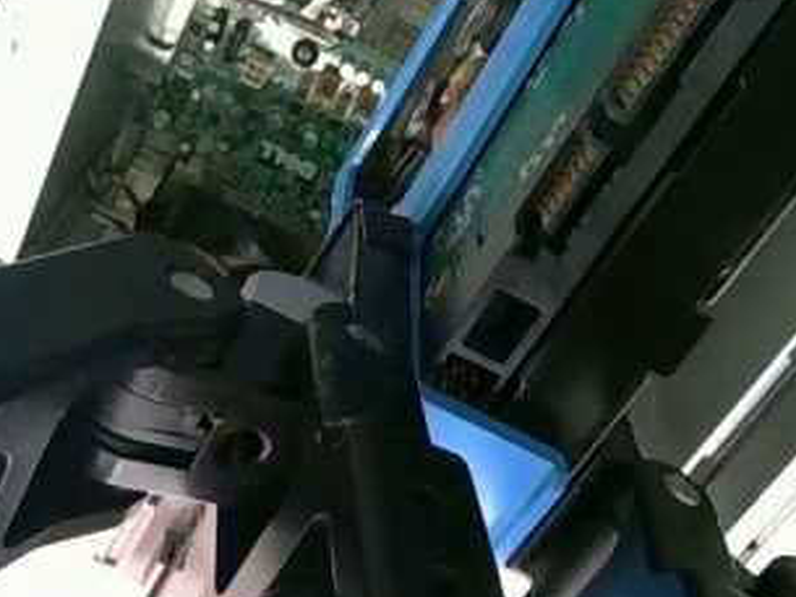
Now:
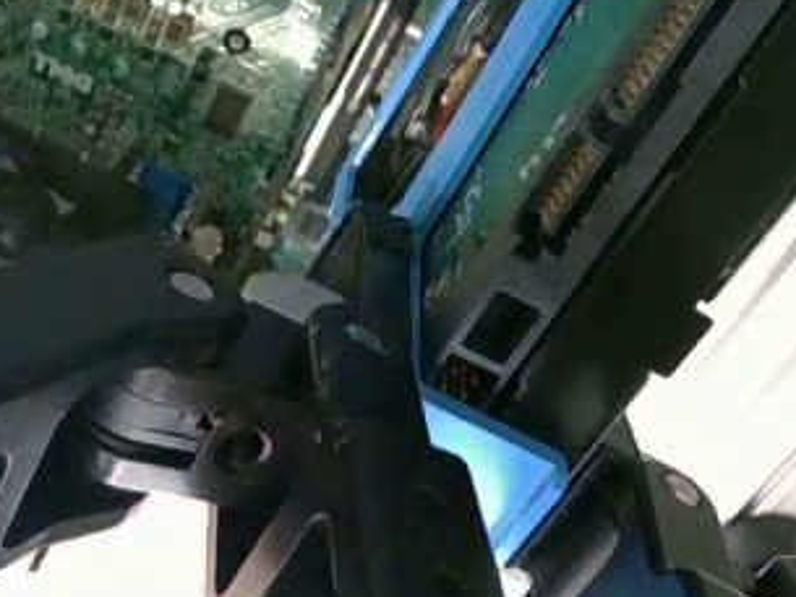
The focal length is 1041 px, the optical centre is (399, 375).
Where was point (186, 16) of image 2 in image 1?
hidden
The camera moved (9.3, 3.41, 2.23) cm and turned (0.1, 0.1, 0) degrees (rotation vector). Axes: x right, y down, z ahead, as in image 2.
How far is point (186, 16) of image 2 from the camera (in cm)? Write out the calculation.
In image 1: hidden, so can't triangulate
Depth by eye ~ 42.3 cm
